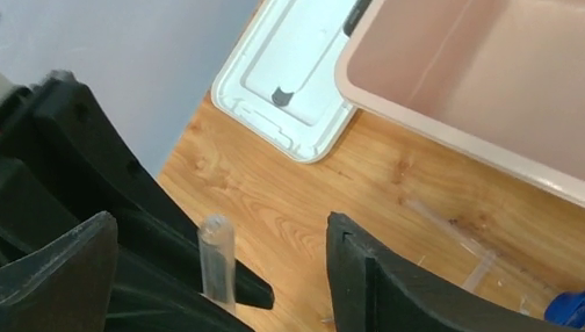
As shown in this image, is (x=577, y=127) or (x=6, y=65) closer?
(x=577, y=127)

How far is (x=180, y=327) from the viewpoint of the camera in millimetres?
200

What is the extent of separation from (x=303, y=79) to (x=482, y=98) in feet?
0.698

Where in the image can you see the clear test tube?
[215, 253]

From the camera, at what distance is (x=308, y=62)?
62.6cm

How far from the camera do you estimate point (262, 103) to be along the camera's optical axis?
641mm

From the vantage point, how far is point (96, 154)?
0.591ft

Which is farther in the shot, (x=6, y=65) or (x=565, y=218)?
(x=6, y=65)

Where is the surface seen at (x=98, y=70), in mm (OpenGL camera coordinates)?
(-258, 127, -637)

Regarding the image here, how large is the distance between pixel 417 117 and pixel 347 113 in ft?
0.650

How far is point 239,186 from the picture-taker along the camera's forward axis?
62.6 cm

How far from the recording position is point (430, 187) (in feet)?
1.634

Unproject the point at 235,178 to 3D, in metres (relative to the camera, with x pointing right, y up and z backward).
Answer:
(-0.075, -0.015, -0.635)

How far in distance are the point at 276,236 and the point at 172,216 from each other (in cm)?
38.2

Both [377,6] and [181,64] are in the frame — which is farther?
[181,64]

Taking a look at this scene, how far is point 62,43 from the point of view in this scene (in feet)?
1.932

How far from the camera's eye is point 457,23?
48.8 centimetres

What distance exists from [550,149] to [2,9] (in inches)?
22.53
